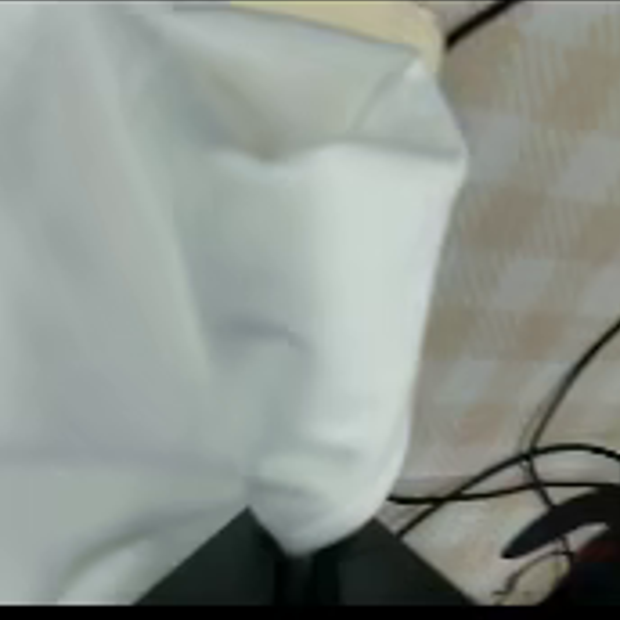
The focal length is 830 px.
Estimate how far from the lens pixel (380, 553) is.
5.9 inches
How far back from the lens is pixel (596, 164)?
17.7 inches
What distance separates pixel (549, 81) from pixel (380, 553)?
12.4 inches
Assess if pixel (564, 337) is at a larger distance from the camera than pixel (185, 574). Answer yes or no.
Yes
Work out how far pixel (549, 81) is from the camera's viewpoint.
15.9 inches
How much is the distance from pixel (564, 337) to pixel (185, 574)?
16.7 inches
